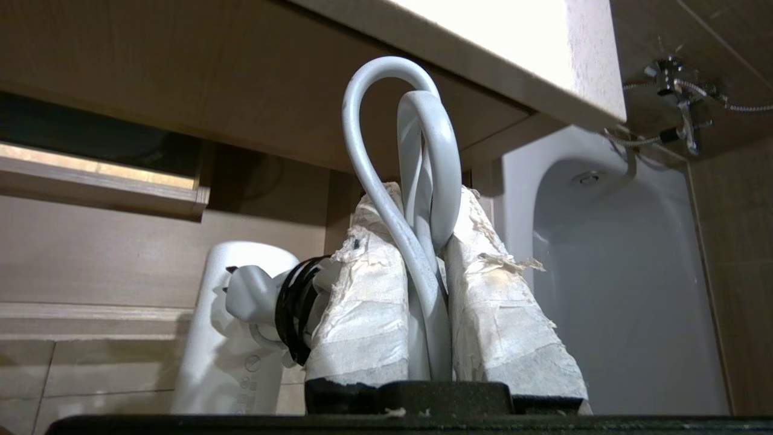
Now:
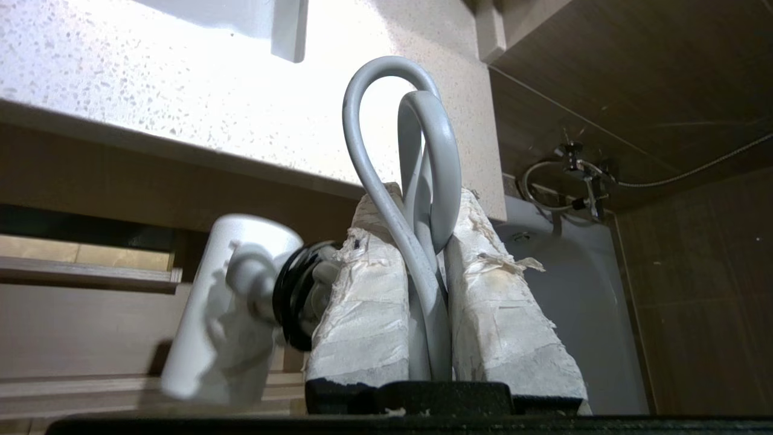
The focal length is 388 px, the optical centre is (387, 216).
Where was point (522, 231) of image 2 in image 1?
[591, 169]
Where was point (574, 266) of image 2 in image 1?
[645, 215]
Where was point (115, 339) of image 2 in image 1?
[135, 267]
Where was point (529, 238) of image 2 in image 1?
[598, 179]
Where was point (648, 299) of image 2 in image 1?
[726, 256]
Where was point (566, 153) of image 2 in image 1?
[660, 72]
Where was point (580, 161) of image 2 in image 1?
[677, 81]
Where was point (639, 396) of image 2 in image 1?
[709, 362]
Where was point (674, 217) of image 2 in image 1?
[770, 162]
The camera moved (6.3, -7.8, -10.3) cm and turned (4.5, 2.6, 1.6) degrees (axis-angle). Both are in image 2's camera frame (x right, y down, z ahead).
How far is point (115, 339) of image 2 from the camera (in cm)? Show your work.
Same point in image 1: (135, 267)
Lens distortion: small
With the camera's turn undone = (135, 267) rotated by (-4.5, -2.6, -1.6) degrees = (107, 308)
Disparity in y = 308 − 339 = -31 px
Pixels from centre = 308 − 216 = 92 px
Depth = (focal length × move down − pixels from centre × move ahead) / disparity = (388 × (-7.8) − 92 × (-10.3)) / (-31) = (-3026.4 − (-947.6)) / (-31) = -2078.8 / (-31) = 67.1 cm
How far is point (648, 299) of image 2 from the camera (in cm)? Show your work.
Same point in image 1: (726, 256)
Lens distortion: small
With the camera's turn undone = (726, 256) rotated by (-4.5, -2.6, -1.6) degrees = (701, 276)
Disparity in x = 701 − 648 = 53 px
Pixels from centre = 701 − 387 = 314 px
Depth = (focal length × move right − pixels from centre × move ahead) / disparity = (388 × 6.3 − 314 × (-10.3)) / 53 = (2444.4 − (-3234.2)) / 53 = 5678.6 / 53 = 107.1 cm
